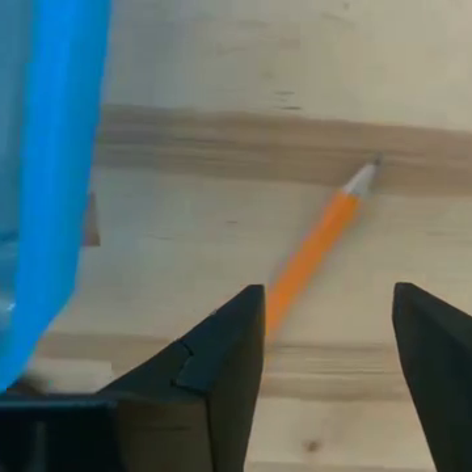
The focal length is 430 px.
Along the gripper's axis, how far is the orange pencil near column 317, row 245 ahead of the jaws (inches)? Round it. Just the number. 1
